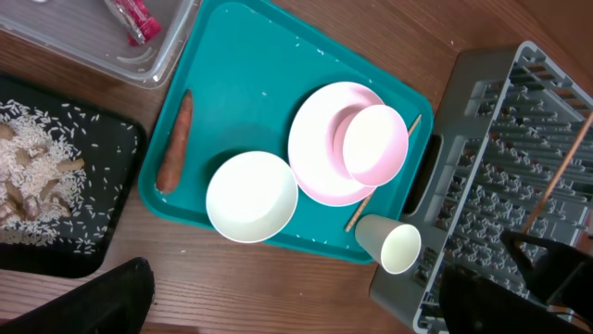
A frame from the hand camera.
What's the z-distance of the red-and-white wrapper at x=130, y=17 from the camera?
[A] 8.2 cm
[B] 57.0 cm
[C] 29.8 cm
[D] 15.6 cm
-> C
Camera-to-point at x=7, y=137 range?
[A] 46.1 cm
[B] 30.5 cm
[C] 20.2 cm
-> B
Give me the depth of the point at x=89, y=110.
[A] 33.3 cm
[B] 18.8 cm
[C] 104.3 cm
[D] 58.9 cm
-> A
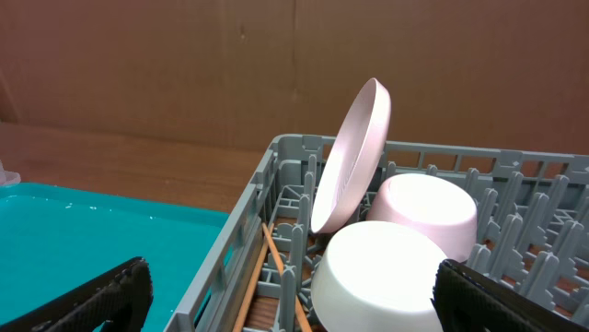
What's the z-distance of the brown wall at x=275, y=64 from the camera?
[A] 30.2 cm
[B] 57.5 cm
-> B
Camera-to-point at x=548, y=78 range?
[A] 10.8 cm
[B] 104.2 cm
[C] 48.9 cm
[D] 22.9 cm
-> C
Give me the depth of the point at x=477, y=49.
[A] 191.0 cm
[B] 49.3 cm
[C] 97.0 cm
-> B
